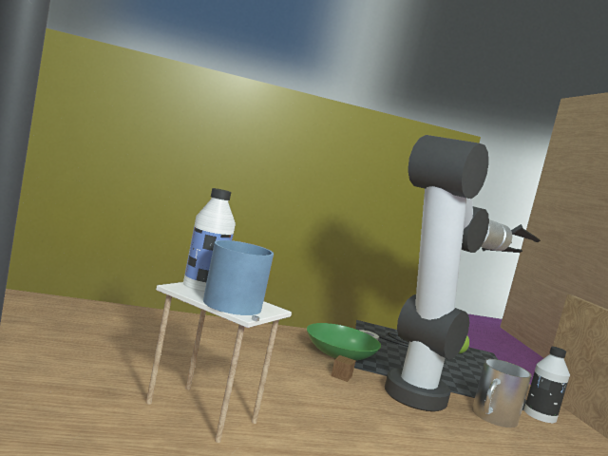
> The bottle at 548,387: more than 2 meters from the lens or not?
no
> Say the depth of the bowl at 342,340. Round it.
It's roughly 1.3 meters from the lens.
> The mug at 501,392 — depth? Round it.
I'd say 1.1 meters.
> Camera-wise, the cube at 343,368 or the surface at 590,359, which is closer?
The cube at 343,368 is closest.
> Work out how far the surface at 168,320 is from the camera's viewpoint. Round it.
Around 1.3 meters.
> Relative to the camera, is the surface at 509,237 nearer than the surface at 579,411?
yes
> Is the surface at 370,188 nearer the camera than the surface at 343,342 is?
no
